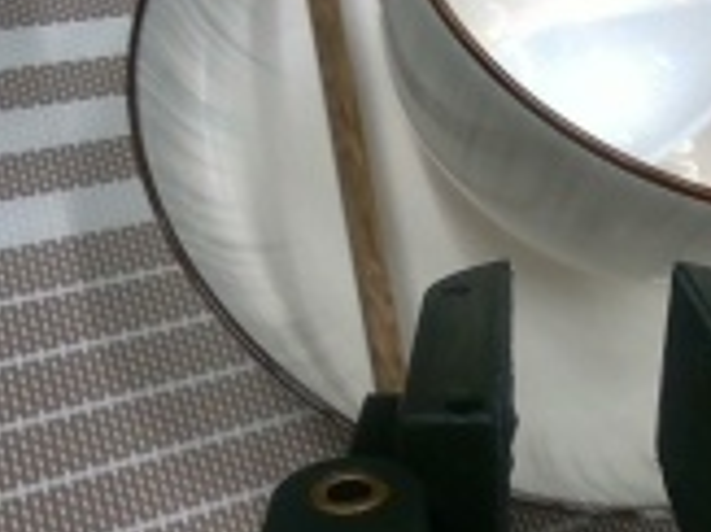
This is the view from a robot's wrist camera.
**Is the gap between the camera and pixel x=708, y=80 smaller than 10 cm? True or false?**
False.

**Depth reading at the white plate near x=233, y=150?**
Roughly 20.6 cm.

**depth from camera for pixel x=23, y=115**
Roughly 21.8 cm from the viewpoint.

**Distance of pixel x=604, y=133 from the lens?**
19.5 cm.

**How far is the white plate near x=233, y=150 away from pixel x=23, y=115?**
Best guess: 4.8 cm.

